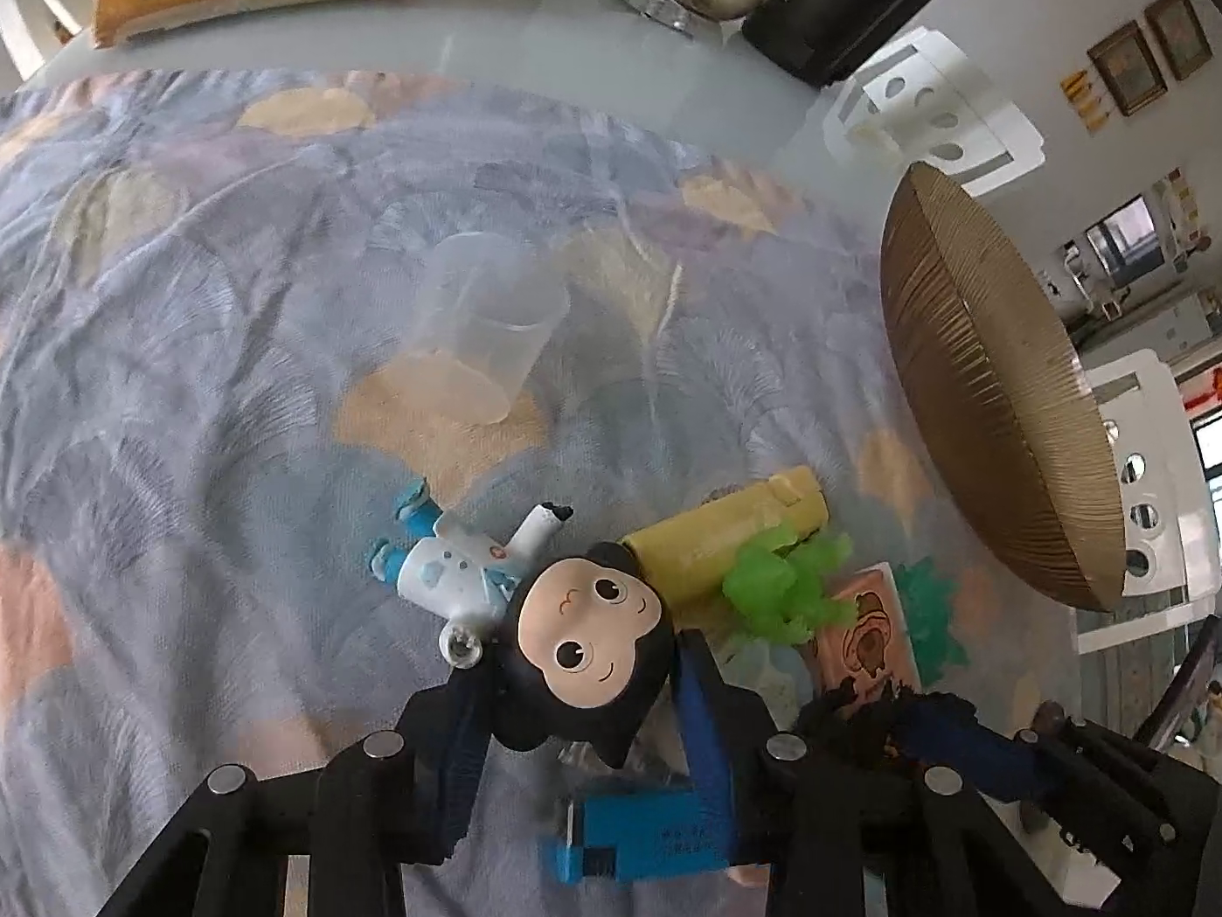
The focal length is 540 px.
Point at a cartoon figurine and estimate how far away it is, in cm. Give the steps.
Position in the image: (458, 575)
Opposite edges: (395, 513), (515, 590)
Span in pixels = √((515 - 395)² + (590 - 513)²) = 143 px
Physical span ≈ 3.0 cm
Distance from the camera = focal length · physical span / span in pixels = 540 · 3.0 / 143 = 11.3 cm
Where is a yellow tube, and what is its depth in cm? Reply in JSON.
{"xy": [686, 555], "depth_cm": 14.4}
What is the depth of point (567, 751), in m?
0.126
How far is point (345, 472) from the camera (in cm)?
12.4
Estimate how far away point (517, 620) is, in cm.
10.1
